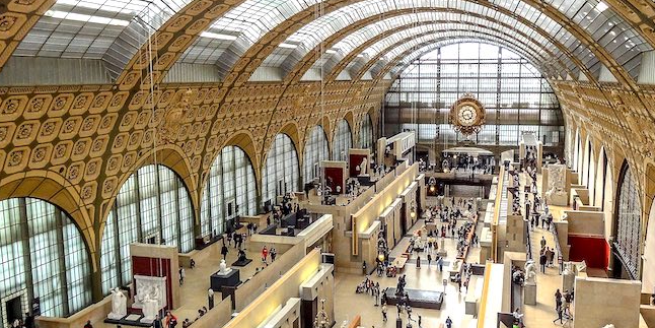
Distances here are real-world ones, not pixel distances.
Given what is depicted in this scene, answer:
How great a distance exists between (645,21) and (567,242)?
23.7 metres

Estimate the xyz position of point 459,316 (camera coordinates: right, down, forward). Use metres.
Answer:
(6.92, 7.94, 32.46)

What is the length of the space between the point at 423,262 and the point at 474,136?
32.5m

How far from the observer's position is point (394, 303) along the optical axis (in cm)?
3412

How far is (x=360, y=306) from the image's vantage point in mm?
34059

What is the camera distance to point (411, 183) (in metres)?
56.3

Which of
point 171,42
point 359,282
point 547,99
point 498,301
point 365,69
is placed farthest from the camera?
point 547,99

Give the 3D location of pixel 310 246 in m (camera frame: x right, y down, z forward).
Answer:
(-0.90, 4.43, 33.76)

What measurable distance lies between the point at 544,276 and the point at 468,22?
25.8 meters

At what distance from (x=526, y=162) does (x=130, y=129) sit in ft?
134

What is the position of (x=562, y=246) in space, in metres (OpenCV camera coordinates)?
(12.87, 4.50, 33.78)

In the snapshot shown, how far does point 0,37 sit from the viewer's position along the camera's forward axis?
17.6 m

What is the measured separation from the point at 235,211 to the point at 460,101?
2624 centimetres

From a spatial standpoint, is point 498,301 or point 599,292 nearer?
point 599,292

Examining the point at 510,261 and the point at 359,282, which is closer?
the point at 510,261

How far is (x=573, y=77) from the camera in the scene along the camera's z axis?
110 feet

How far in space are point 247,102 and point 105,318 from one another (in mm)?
17096

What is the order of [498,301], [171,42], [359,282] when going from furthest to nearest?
[359,282]
[171,42]
[498,301]

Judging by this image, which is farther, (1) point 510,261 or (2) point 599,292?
(1) point 510,261

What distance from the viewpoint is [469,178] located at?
63730 mm

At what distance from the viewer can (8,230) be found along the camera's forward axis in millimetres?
23145

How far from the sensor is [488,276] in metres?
23.7

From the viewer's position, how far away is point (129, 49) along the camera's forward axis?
78.8ft
